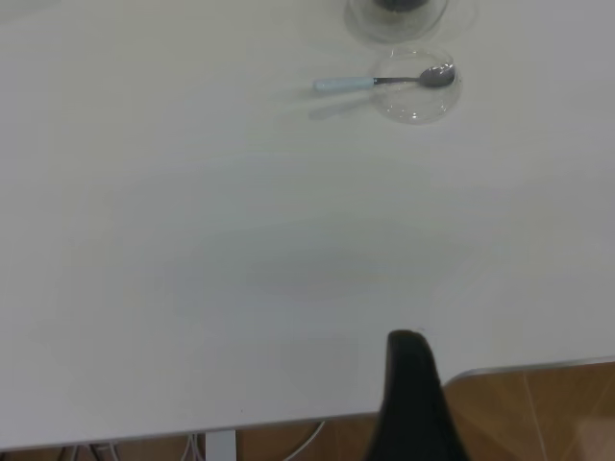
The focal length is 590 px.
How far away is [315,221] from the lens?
52.0 cm

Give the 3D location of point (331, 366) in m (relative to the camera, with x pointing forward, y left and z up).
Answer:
(0.466, -0.013, -0.102)

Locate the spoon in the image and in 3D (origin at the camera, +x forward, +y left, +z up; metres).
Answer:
[437, 76], at (0.576, -0.120, 0.157)

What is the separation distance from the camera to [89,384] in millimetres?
464

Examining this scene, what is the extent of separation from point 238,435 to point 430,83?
90.0 centimetres

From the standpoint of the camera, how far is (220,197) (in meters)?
0.533

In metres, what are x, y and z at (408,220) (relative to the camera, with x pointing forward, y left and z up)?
(0.518, -0.083, 0.015)

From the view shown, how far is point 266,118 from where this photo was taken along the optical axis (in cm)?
56.8

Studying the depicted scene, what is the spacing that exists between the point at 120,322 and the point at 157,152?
16.5 cm

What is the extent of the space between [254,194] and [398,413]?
1.469 ft

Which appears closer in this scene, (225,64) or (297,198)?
(297,198)

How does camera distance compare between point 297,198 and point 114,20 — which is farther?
point 114,20

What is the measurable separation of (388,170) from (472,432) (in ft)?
2.981

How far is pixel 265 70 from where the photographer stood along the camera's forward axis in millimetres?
592

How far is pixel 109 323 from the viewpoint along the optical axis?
485 millimetres

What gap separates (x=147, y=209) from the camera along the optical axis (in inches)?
20.82

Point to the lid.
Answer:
(415, 96)

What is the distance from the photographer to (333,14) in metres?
0.621

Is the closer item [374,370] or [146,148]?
[374,370]
